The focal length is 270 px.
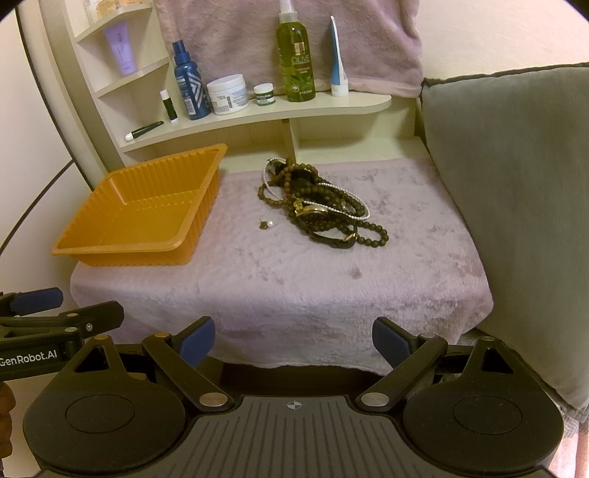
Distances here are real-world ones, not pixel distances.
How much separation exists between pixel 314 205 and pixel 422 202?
0.15 meters

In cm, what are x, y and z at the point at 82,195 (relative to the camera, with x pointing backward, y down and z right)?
(-56.1, -15.8, -54.5)

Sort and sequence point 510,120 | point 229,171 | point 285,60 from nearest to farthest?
1. point 510,120
2. point 285,60
3. point 229,171

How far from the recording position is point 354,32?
32.4 cm

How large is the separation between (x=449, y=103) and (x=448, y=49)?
180 mm

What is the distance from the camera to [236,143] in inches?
20.59

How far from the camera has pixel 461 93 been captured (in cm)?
27.3

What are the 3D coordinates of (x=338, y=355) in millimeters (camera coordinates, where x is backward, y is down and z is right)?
(-316, 121, 57)

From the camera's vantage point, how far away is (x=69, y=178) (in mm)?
509

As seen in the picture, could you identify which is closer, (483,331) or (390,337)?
(390,337)

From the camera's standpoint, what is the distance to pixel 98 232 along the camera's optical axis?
40.7 cm

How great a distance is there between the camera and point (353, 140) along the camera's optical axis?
48.4 centimetres

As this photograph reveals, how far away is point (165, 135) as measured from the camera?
1.410 ft

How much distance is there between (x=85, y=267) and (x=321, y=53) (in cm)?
52.6

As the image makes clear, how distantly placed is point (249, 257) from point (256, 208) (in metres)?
0.09

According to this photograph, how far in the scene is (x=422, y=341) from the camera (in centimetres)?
9.0

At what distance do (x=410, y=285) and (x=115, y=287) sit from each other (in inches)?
14.90

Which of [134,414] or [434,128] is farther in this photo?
[434,128]

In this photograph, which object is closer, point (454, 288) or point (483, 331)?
point (454, 288)

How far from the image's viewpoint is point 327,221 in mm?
334

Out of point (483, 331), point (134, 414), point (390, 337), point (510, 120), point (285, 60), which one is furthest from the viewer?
point (285, 60)

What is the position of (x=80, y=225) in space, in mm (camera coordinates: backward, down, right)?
(-371, -50, -360)

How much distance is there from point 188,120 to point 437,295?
48.6 centimetres
